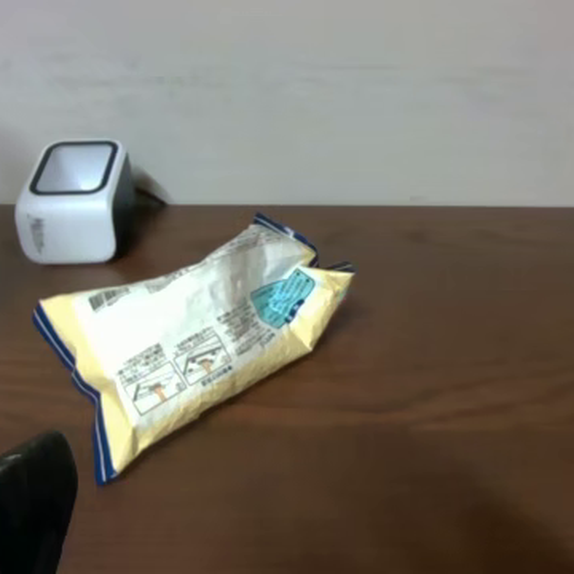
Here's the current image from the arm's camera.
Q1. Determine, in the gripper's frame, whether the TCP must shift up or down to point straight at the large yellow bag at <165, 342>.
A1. down

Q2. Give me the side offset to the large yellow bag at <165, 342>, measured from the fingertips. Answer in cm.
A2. 10.2 centimeters to the left

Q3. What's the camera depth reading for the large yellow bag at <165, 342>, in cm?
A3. 31.7 centimeters

